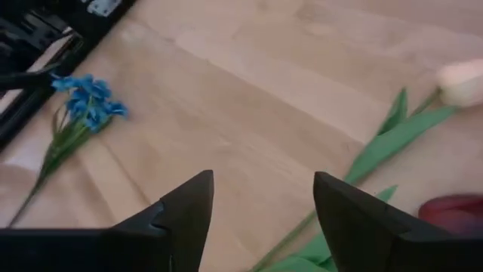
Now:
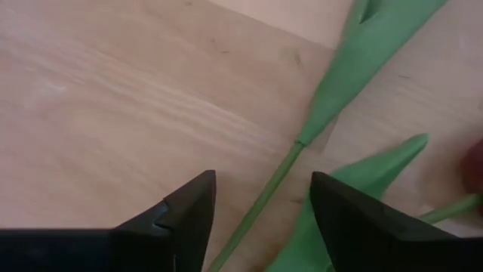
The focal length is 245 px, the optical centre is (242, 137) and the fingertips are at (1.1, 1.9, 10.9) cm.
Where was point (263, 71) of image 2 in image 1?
[327, 150]
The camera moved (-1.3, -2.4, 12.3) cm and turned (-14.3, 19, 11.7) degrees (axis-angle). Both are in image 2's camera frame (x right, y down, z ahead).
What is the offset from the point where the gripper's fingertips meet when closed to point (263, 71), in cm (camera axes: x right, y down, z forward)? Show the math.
In image 1: (327, 150)
Lens distortion: small, but the parallax is too slight for a reliable depth
Depth: about 12.0 cm
Right of the camera = (x - centre x) * depth / focal length = (263 - 242) * 12.0 / 245 = 1.0 cm
Down from the camera = (y - centre y) * depth / focal length = (71 - 137) * 12.0 / 245 = -3.2 cm
Offset = (right, down, depth) - fingertips = (1.0, -3.2, 12.0) - (1.1, 1.9, 10.9) = (-0.1, -5.1, 1.1) cm
Is that point where the fingertips would close? no
